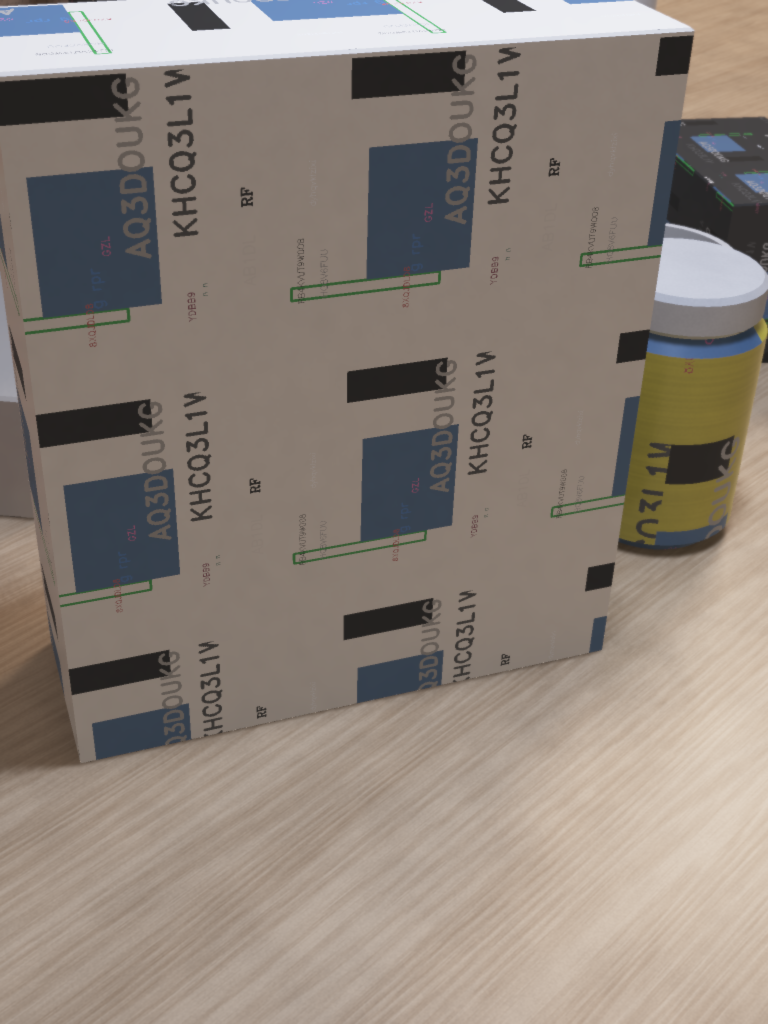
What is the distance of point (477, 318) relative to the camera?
14.47 inches

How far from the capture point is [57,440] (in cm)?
34.4

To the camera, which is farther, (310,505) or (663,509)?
(663,509)

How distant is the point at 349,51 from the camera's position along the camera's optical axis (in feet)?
1.038

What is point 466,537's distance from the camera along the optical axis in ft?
1.338

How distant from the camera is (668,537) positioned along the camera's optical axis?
1.631ft

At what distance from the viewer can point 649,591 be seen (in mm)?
485

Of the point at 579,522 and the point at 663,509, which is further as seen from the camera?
the point at 663,509

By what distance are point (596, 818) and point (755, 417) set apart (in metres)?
0.263

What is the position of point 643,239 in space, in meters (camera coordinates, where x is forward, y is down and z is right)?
(0.372, -0.075, 0.072)

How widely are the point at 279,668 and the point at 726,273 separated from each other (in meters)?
0.207

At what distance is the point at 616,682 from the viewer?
44.2 cm

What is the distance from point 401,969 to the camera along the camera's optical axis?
34.5 cm

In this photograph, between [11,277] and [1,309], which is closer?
[11,277]

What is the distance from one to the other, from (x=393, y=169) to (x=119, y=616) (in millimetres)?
145

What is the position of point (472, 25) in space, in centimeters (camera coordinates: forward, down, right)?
(33.9, -12.2, 2.2)

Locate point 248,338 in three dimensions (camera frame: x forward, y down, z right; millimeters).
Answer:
(347, -45, -35)

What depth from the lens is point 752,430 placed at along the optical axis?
58.6cm

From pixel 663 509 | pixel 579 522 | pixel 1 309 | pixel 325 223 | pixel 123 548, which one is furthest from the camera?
pixel 1 309

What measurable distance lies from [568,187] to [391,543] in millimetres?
114

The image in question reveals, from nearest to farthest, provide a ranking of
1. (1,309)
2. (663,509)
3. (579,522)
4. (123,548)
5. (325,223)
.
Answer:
1. (325,223)
2. (123,548)
3. (579,522)
4. (663,509)
5. (1,309)

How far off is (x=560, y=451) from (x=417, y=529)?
0.049m

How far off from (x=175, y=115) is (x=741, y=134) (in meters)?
0.441
